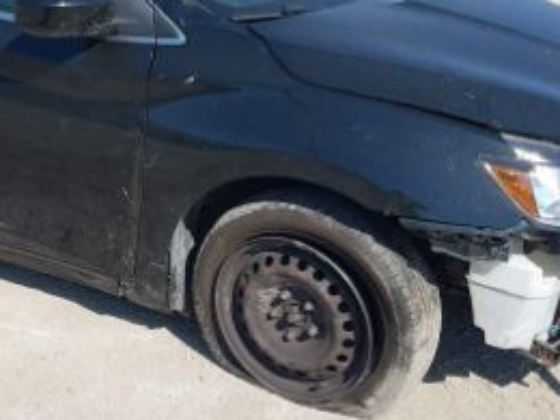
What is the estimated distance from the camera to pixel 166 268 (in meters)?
3.46

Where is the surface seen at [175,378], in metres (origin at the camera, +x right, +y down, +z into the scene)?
(-0.34, 0.54, 3.58)

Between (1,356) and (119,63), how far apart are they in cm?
109

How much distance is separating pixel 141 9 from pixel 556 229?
1322 mm

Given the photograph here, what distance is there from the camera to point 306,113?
314cm

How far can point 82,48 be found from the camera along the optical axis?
3.29 meters

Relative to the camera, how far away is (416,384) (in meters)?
3.49

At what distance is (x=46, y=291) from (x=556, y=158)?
6.25 feet

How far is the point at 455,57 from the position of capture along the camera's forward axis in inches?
129

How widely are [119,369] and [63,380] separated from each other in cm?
19

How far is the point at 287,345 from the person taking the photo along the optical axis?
11.3 feet

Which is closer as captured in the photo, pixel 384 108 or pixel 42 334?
pixel 384 108

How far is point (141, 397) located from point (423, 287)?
94 cm

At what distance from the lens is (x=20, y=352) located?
143 inches

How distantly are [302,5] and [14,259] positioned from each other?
1297 mm

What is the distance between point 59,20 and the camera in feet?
10.2

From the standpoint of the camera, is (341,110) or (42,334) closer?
(341,110)

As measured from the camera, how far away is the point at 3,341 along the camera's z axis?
12.1 feet

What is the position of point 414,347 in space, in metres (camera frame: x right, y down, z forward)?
(0.38, 0.39, 3.29)

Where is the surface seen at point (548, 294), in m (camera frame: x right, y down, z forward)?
(0.72, 0.22, 3.19)
